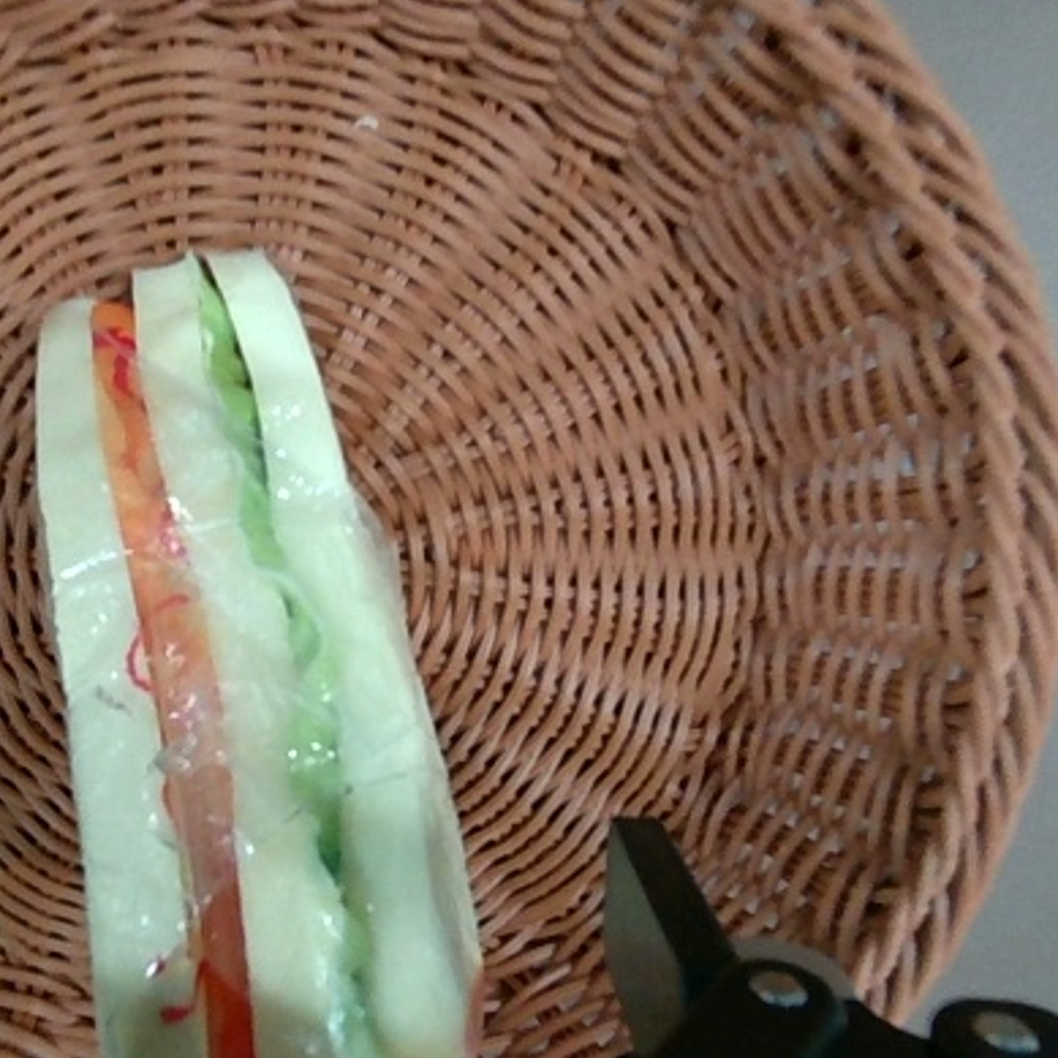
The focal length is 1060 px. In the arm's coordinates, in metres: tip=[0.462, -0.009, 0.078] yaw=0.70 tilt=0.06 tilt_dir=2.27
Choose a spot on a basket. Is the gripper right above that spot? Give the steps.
Basket: pixel (730, 458)
Spot straight below the gripper: (304, 836)
Offset right in the image ≈ 0.088 m
Offset up in the image ≈ 0.053 m
Image right, in the arm's axes = (cos(yaw), sin(yaw)) = (cos(0.70), sin(0.70)) = (0.765, 0.644)
Image up, in the arm's axes = (-sin(yaw), cos(yaw)) = (-0.644, 0.765)
Move = offset right × image right + offset up × image up = 0.088 × (0.765, 0.644) + 0.053 × (-0.644, 0.765) = (0.033, 0.097) m
New position = tip + move = (0.462, -0.009) + (0.033, 0.097) = (0.495, 0.088) m
Length of the move = √(0.033² + 0.097²) = 0.102 m
Lined up (within 0.02 m)? 0.102 ≥ 0.02, so no
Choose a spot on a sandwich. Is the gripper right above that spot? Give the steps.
Sandwich: pixel (257, 730)
Spot straight below the gripper: (304, 836)
Offset right in the image ≈ -0.005 m
Offset up in the image ≈ 0.022 m
Image right, in the arm's axes = (cos(yaw), sin(yaw)) = (cos(0.70), sin(0.70)) = (0.765, 0.644)
Image up, in the arm's axes = (-sin(yaw), cos(yaw)) = (-0.644, 0.765)
Move = offset right × image right + offset up × image up = -0.005 × (0.765, 0.644) + 0.022 × (-0.644, 0.765) = (-0.018, 0.014) m
New position = tip + move = (0.462, -0.009) + (-0.018, 0.014) = (0.444, 0.005) m
Length of the move = √((-0.018)² + 0.014²) = 0.023 m
Lined up (within 0.02 m)? 0.023 ≥ 0.02, so no
